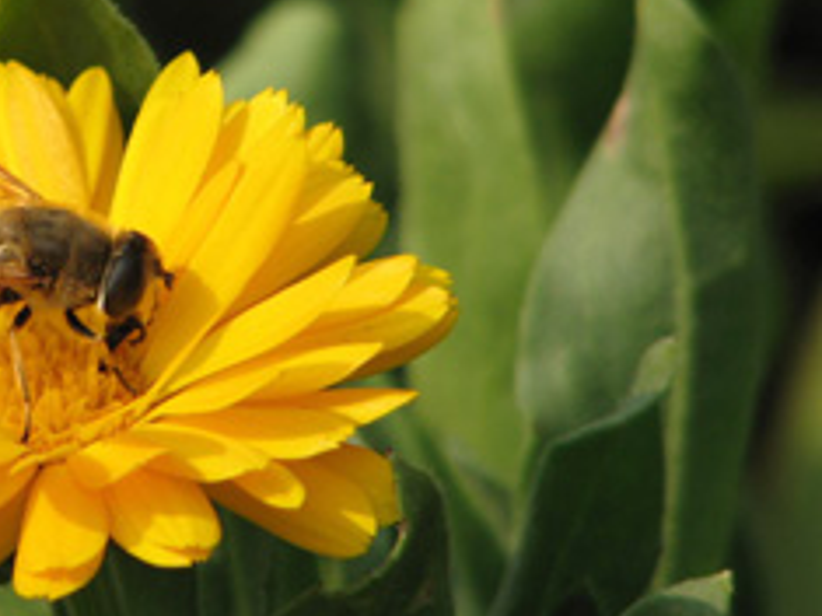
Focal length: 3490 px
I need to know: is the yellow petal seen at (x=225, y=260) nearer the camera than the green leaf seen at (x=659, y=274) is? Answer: Yes.
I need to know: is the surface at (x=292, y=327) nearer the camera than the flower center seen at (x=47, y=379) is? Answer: Yes.
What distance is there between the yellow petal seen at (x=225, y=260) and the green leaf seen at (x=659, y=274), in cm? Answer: About 3.4 cm.
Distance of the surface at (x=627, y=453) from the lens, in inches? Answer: About 6.2 in.
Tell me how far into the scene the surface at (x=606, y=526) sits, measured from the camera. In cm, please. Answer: About 16.1 cm.
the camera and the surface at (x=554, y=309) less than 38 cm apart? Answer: Yes.
